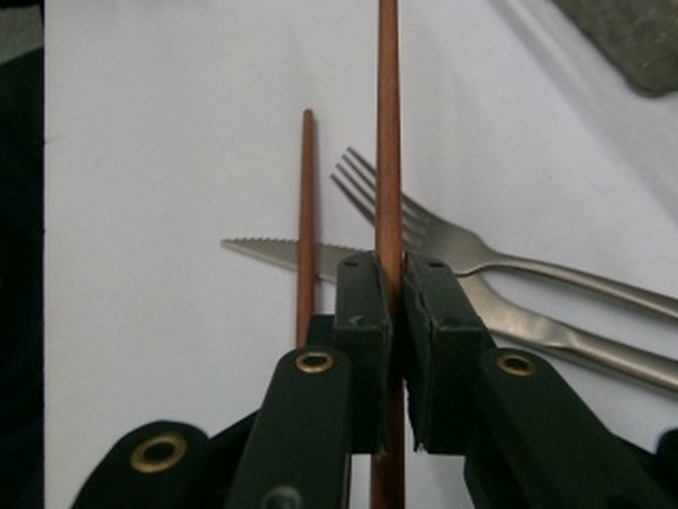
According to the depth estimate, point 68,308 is 0.168 metres from the camera.
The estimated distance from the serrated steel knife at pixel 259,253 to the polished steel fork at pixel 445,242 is 0.070 metres.
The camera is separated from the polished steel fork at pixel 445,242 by 0.170 metres.
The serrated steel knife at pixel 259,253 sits 0.174 metres from the camera.
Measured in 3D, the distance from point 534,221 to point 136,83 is 0.197 metres.
